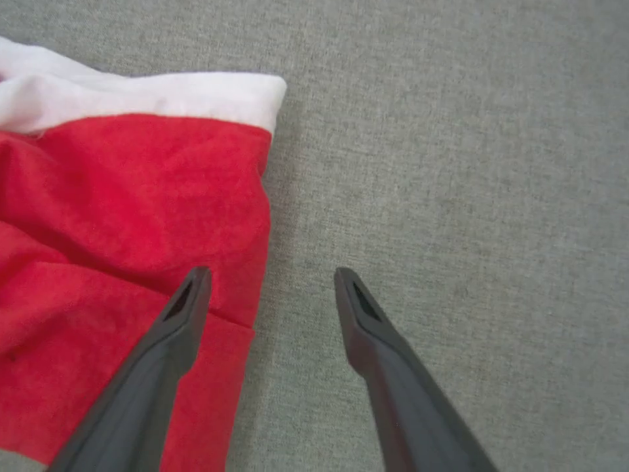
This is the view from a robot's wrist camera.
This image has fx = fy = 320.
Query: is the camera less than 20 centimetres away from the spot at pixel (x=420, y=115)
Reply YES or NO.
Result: YES.
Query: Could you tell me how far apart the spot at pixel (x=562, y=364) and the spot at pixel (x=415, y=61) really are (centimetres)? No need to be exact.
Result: Around 16 centimetres.
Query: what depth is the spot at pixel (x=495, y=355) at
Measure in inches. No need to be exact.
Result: Around 6 inches.
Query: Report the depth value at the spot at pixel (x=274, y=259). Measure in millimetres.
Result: Around 143 millimetres.
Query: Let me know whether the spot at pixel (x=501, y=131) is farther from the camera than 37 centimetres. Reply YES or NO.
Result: NO.
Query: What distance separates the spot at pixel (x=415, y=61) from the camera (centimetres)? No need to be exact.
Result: Around 17 centimetres.
